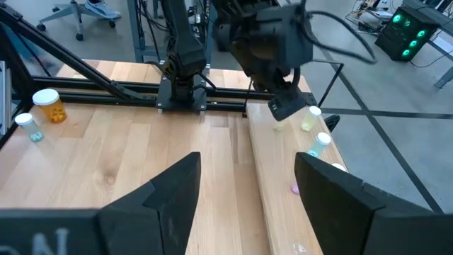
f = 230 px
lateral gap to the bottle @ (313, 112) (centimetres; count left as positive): -18.2
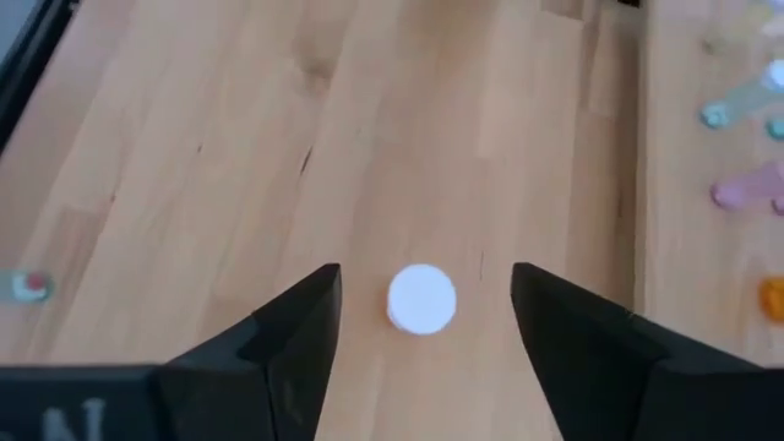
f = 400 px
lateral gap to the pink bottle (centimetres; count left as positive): -26.6
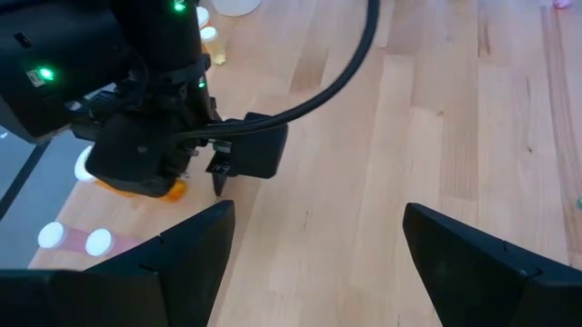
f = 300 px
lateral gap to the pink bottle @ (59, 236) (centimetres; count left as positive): 25.2
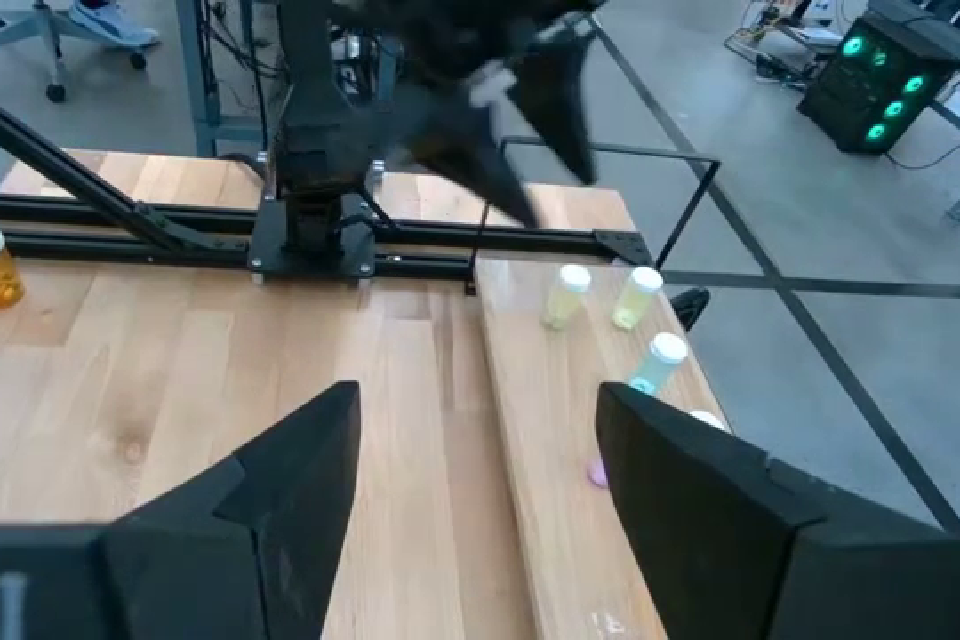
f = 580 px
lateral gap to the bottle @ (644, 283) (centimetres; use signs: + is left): -18.2
